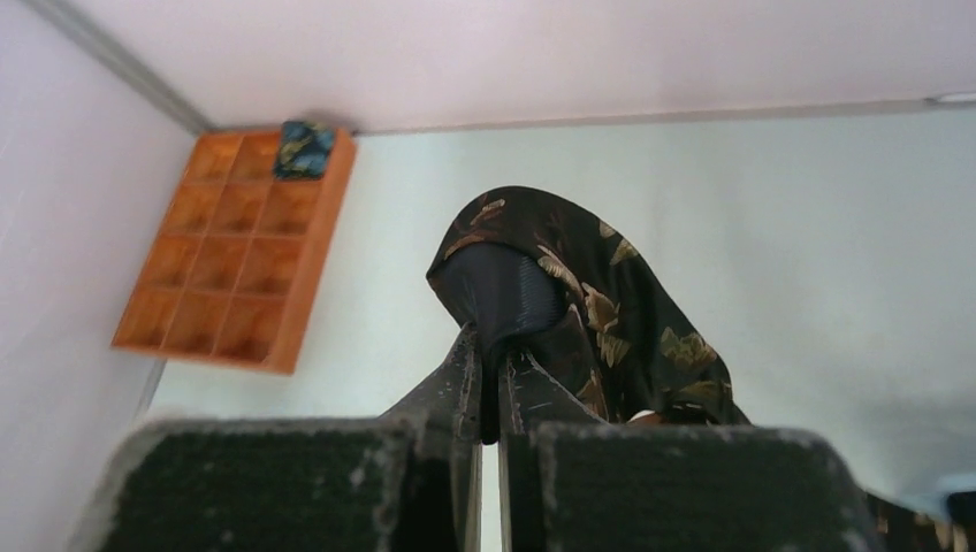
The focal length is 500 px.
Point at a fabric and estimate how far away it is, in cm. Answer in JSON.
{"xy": [303, 150], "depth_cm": 67.4}
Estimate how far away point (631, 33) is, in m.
0.53
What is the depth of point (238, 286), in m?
0.64
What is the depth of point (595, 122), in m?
0.65
